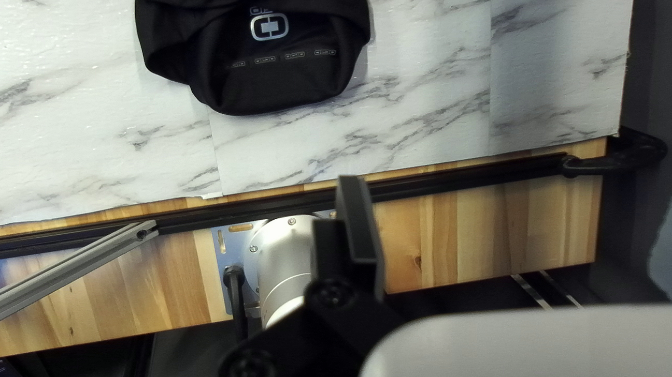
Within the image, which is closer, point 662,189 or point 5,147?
point 5,147

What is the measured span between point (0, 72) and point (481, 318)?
1.878ft

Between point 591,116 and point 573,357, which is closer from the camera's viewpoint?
point 573,357

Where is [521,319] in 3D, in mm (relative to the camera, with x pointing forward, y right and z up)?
(79, 26, -18)

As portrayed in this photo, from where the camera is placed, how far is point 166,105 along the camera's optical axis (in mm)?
554

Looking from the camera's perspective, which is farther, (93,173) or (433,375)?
(93,173)

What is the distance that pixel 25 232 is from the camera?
0.578m

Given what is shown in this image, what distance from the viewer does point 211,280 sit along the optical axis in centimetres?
64.7

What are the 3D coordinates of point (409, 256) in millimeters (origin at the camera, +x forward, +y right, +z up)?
(680, 88, -83)

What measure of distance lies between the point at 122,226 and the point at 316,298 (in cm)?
53.7

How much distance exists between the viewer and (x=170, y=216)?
599 mm

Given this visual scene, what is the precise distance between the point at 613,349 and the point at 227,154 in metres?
0.536

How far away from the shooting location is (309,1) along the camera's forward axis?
1.637ft

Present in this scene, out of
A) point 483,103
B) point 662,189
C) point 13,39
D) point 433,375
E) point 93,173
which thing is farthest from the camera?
point 662,189

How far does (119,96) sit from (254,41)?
5.87 inches

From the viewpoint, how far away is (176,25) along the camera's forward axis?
499 mm

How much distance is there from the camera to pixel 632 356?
0.074 meters

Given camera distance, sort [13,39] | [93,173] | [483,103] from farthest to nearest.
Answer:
1. [483,103]
2. [93,173]
3. [13,39]

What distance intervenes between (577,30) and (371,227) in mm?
569

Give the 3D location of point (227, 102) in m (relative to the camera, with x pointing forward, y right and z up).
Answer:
(0.538, -0.108, 0.086)

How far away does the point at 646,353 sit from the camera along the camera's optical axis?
74 mm

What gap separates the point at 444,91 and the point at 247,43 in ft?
0.716

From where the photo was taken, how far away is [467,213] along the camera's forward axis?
0.671 metres
